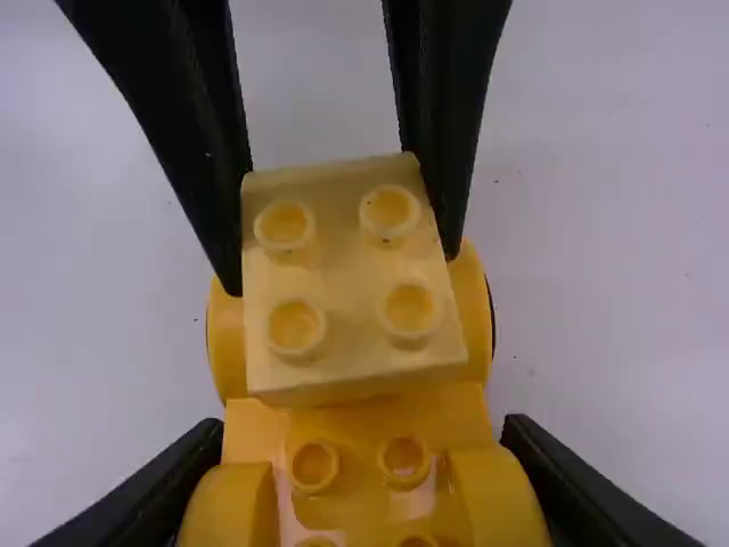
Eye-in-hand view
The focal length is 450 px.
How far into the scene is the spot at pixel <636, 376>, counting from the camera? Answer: About 0.108 m.
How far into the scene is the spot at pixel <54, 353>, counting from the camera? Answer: About 0.115 m.
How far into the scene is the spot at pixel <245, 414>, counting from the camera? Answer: About 0.088 m.
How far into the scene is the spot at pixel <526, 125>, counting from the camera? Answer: About 0.156 m.
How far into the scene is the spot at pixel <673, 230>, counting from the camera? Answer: About 0.131 m.
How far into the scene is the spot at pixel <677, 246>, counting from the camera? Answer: About 0.128 m.
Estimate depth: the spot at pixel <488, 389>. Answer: I'd estimate 0.107 m.
